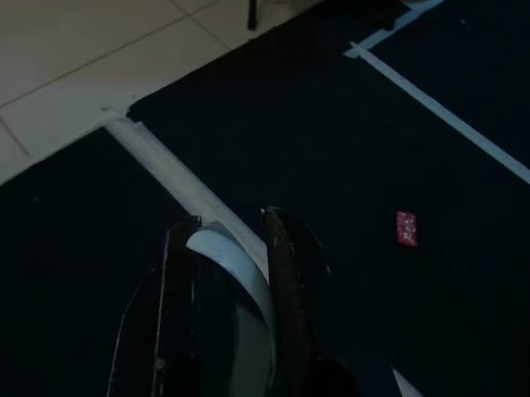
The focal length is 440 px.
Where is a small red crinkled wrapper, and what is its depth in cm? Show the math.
Position in the image: (406, 226)
Opposite edges: (407, 211), (407, 245)
Size in the image = 245 - 211 = 34 px
Physical size ≈ 6.8 cm
Distance = focal length * physical size / size in the image = 440 * 6.8 / 34 = 88.0 cm
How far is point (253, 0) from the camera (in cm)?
108.4
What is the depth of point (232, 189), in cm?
85.4
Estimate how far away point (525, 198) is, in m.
0.899
